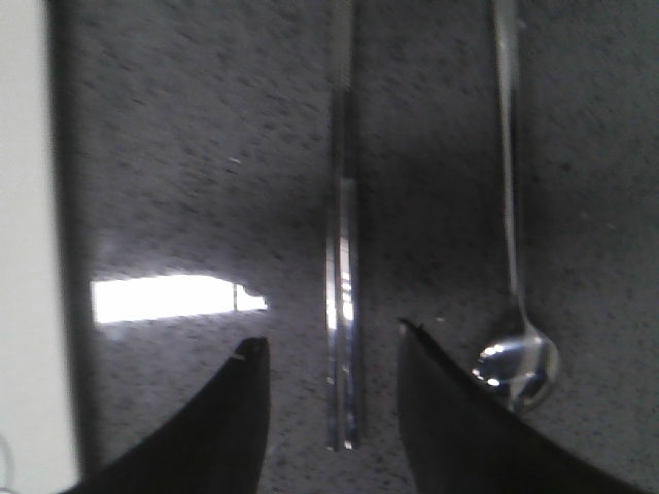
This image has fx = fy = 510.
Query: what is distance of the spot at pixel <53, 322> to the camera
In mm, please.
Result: 198 mm
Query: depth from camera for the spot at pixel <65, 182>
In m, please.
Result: 0.193 m
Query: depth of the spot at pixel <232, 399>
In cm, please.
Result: 8.5 cm
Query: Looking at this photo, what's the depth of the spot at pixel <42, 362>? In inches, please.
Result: 7.9 in
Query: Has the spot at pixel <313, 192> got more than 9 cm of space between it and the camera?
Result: yes
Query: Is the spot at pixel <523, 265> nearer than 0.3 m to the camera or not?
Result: yes
